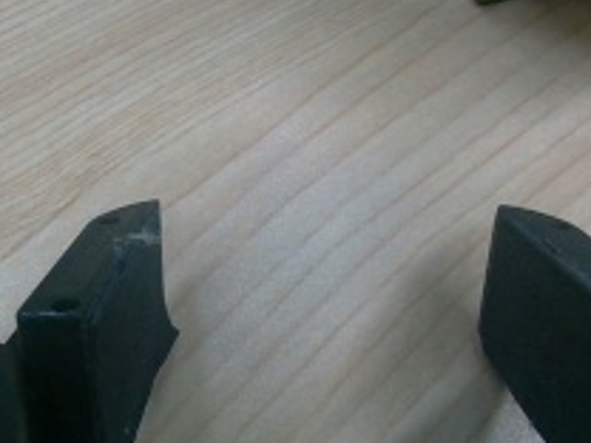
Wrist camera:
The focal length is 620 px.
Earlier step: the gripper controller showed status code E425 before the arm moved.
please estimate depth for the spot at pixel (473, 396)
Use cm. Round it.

The camera is 10 centimetres from the spot at pixel (473, 396).

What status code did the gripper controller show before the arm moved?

E425.

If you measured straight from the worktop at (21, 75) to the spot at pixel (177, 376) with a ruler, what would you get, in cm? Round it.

Around 8 centimetres.

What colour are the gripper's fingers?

Black.

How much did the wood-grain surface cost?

Can't tell from the photo.

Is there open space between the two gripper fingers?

Yes, there is a gap between the two fingers.

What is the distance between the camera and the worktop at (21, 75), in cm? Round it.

The worktop at (21, 75) sits about 14 centimetres away.

